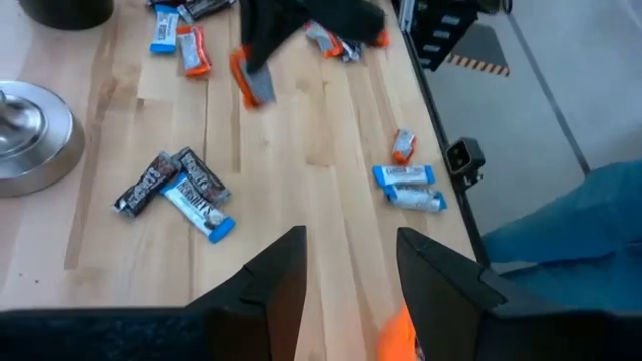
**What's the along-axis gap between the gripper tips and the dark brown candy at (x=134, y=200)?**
23.1 centimetres

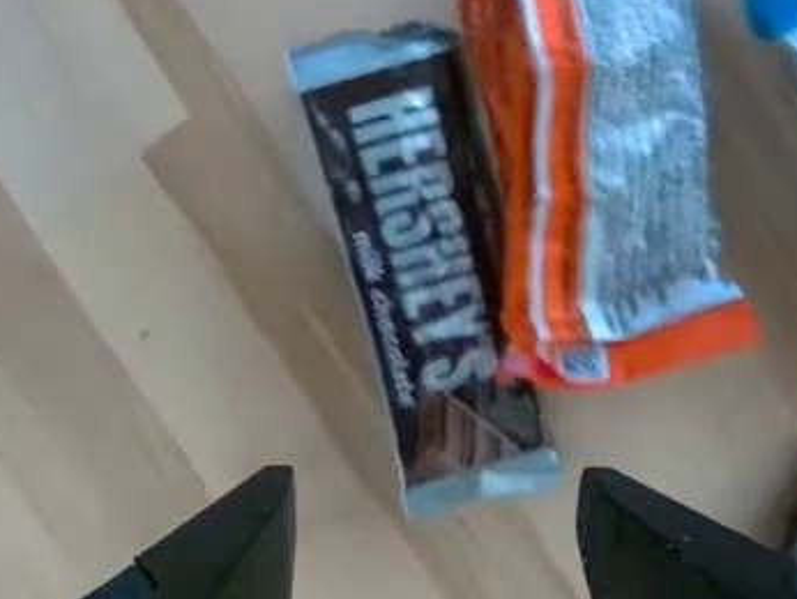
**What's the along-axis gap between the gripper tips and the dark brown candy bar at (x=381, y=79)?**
3.7 centimetres

